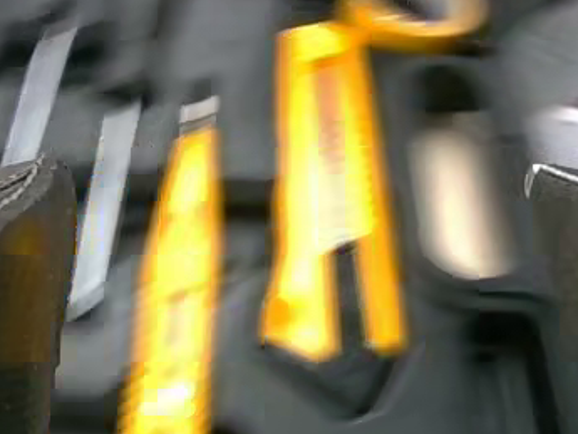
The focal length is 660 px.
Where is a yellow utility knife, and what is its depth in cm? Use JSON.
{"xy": [166, 411], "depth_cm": 17.2}
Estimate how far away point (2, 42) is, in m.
0.24
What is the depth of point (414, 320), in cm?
20.2
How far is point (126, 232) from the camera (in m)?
0.21
